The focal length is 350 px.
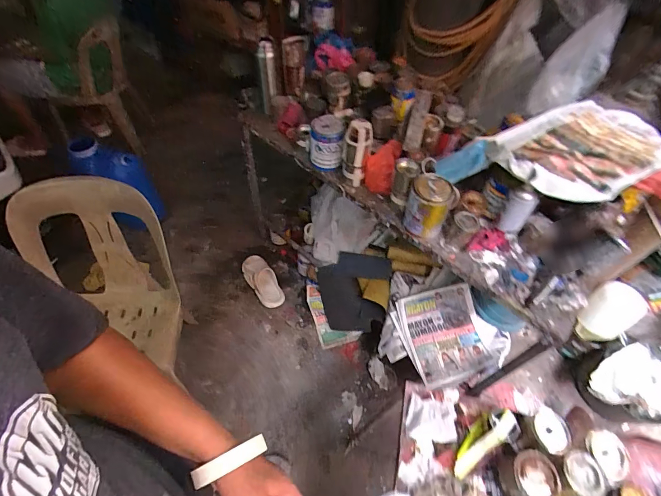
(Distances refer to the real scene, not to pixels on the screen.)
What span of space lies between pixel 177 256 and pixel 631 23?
2051 mm

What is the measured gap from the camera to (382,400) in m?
1.38

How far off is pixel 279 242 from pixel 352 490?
110.6cm

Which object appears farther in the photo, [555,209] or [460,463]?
[555,209]

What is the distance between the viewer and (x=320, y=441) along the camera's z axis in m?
1.30

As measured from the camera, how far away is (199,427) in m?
0.38

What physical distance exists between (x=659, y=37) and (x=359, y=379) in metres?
1.66

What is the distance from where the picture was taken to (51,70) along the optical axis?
1873 mm

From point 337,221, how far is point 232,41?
46.67 inches

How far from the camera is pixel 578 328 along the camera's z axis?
4.719 ft

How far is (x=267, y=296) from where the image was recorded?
1605 millimetres

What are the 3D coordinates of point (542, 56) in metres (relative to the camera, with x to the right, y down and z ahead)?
(0.837, -0.752, 1.369)

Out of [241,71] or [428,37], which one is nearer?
[428,37]

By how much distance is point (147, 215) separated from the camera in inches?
37.20

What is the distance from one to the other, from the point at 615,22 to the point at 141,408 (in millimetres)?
1627

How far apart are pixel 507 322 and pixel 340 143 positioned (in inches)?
36.99

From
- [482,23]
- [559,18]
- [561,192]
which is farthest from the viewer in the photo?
[482,23]

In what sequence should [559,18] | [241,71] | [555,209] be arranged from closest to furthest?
1. [555,209]
2. [559,18]
3. [241,71]

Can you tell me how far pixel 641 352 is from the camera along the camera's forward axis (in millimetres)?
1281

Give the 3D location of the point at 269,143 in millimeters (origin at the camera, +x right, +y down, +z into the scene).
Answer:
(-208, -359, 1195)

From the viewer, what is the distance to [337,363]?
4.889 ft

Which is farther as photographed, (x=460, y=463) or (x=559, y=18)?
(x=559, y=18)

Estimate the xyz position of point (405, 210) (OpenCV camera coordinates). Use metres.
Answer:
(0.210, -0.105, 0.980)
